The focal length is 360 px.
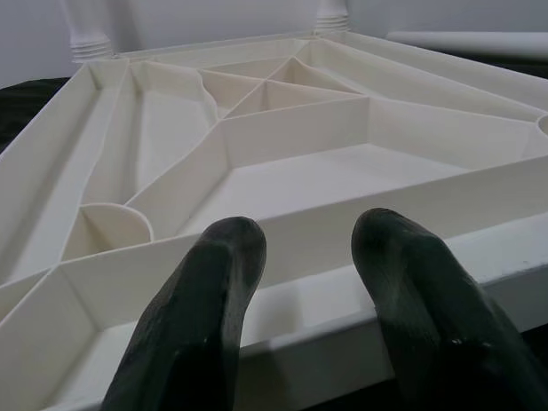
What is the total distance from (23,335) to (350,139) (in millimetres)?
209

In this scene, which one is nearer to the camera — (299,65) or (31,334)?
(31,334)

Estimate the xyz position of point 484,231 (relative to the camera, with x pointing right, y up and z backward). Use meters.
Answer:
(0.091, -0.011, -0.149)

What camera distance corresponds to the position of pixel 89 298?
11.5cm

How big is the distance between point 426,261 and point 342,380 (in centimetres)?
4.8

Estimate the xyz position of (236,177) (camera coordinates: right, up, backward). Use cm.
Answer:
(-2.3, 1.8, -21.6)

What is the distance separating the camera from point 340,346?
8.8 cm

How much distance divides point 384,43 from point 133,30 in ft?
1.21

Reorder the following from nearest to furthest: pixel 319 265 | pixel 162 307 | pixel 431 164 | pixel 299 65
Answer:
pixel 162 307
pixel 319 265
pixel 431 164
pixel 299 65

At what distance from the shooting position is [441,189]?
139mm

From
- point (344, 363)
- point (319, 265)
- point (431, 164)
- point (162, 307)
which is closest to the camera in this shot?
point (162, 307)

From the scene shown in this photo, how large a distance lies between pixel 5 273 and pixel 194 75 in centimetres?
26.1

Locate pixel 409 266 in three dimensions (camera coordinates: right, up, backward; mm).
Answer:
(27, -12, -69)

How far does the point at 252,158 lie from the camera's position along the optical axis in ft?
0.75

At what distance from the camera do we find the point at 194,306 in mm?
61

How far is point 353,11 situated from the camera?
0.52 metres

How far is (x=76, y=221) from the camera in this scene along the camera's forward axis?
0.422 ft

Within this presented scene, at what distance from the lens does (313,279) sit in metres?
0.14

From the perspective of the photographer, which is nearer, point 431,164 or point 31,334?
point 31,334

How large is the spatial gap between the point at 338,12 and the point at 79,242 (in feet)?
1.67

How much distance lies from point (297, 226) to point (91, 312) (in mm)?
75

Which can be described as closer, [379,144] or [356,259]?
[356,259]

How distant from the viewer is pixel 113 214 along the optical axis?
13.3cm
